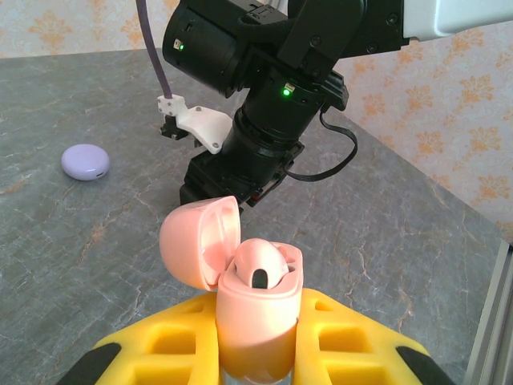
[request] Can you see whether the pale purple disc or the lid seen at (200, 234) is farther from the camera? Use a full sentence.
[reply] Seen from the camera, of the pale purple disc and the lid seen at (200, 234) the further one is the pale purple disc.
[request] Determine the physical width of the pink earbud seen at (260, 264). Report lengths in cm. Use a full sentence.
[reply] A grasp on the pink earbud seen at (260, 264) requires a jaw opening of about 1.3 centimeters.
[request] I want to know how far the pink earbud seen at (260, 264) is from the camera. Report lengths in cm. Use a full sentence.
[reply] The image puts the pink earbud seen at (260, 264) at a depth of 7.0 centimeters.
